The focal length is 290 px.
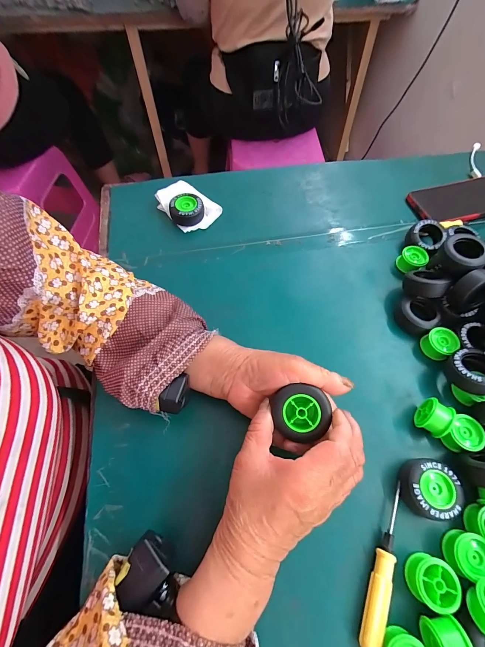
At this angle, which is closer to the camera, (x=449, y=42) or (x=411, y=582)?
(x=411, y=582)

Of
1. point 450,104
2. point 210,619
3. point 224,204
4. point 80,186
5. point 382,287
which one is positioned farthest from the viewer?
point 80,186

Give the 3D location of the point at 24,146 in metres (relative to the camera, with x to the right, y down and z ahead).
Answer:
(-0.567, -0.460, 0.751)

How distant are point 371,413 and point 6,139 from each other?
1009 millimetres

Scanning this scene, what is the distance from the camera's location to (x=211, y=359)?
271 millimetres

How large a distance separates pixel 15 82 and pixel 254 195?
753 mm

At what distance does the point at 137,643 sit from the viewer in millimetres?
181

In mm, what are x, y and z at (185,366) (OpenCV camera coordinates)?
(-52, 40, 263)

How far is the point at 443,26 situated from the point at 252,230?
92.1 cm

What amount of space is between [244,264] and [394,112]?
37.58 inches

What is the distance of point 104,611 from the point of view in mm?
185

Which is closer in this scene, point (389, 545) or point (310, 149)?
point (389, 545)

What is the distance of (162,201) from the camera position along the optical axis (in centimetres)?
42.2

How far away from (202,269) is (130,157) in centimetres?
142.6

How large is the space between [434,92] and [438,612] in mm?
1157

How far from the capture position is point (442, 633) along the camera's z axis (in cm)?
21.6

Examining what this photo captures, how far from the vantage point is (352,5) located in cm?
80.9

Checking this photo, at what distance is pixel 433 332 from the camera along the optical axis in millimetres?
335

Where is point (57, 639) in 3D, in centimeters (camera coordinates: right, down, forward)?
(-13.1, 22.3, 20.4)

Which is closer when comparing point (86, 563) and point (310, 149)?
point (86, 563)

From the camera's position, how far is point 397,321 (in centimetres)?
36.9

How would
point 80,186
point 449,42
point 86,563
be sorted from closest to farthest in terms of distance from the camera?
point 86,563, point 449,42, point 80,186

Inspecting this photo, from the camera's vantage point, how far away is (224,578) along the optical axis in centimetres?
19.1
